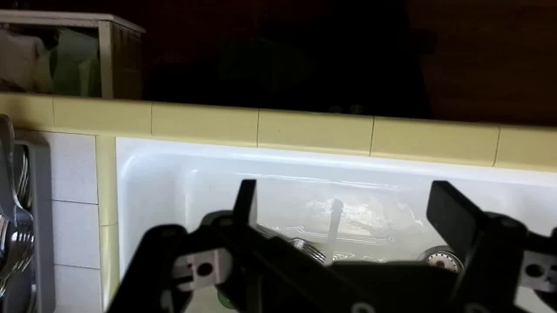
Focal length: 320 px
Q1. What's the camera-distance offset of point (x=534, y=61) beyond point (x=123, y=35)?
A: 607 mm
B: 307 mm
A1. A

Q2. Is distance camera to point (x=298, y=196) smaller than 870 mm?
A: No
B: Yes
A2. B

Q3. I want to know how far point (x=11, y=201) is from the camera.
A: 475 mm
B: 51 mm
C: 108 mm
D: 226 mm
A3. A

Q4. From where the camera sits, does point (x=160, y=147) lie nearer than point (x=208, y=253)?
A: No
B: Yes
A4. A

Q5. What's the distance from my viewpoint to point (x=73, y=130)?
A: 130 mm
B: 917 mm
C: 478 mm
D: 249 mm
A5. C

